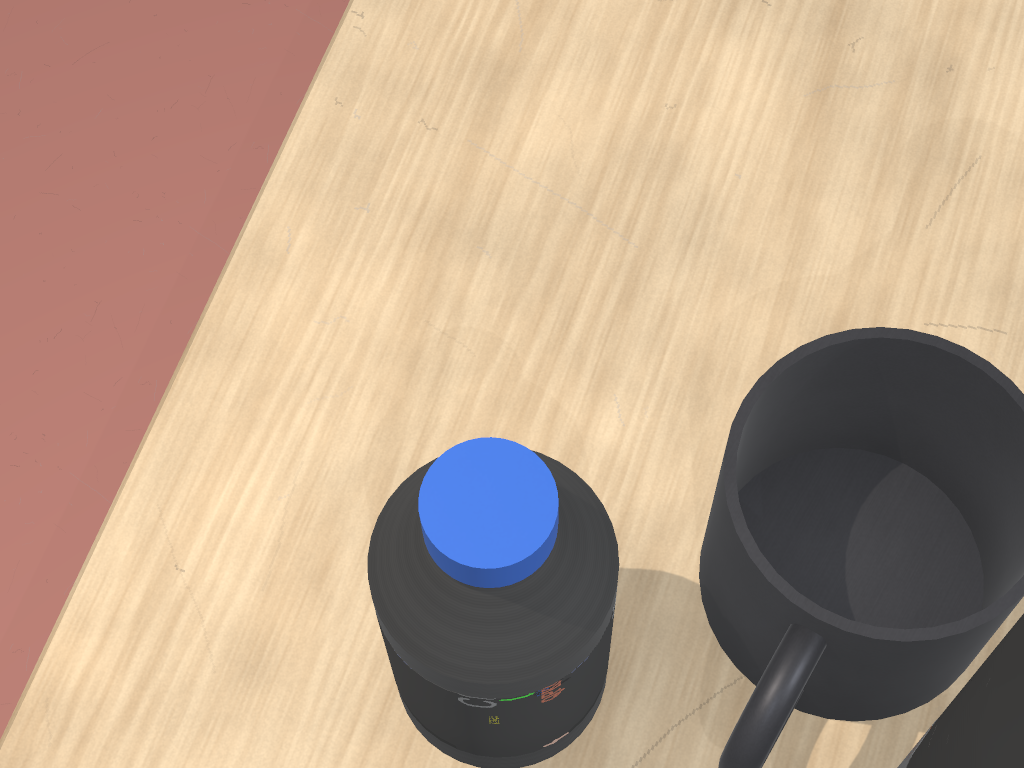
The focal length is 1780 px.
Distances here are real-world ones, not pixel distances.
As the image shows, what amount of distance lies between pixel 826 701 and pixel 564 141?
0.198 m

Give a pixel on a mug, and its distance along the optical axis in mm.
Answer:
(863,529), 506 mm

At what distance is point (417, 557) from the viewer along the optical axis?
0.397m

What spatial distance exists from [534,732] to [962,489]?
0.466ft

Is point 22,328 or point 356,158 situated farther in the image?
point 22,328

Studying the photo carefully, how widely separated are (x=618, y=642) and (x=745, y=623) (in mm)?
48

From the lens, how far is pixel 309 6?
1452 millimetres

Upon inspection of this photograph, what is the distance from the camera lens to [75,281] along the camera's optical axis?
1350 mm

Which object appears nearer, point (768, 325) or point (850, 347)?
point (850, 347)

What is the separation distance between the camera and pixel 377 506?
516 millimetres

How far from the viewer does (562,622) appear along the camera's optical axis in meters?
0.401

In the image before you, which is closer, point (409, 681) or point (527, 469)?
point (527, 469)

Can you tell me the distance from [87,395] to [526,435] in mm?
847

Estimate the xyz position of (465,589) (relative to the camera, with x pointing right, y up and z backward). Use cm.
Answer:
(-1.0, -4.5, -39.0)

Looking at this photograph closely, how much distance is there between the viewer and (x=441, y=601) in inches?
15.55

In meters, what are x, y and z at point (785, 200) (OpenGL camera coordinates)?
(0.085, 0.057, -0.556)

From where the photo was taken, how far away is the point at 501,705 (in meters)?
0.421

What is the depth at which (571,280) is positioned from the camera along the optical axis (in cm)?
54.6
